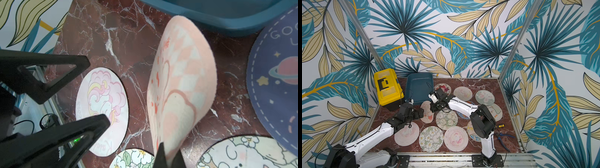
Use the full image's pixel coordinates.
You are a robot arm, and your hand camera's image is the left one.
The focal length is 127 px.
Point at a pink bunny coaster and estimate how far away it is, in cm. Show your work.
Location: (183, 82)
Edges: (165, 149), (198, 29)
Apparent size = sqrt((198 - 165)^2 + (149 - 29)^2) = 124 px
Actual size: about 7.7 cm
Depth = focal length * actual size / apparent size = 127 * 7.7 / 124 = 7.9 cm
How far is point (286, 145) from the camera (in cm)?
13.4
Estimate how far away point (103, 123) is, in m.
0.099
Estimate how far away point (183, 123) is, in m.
0.078
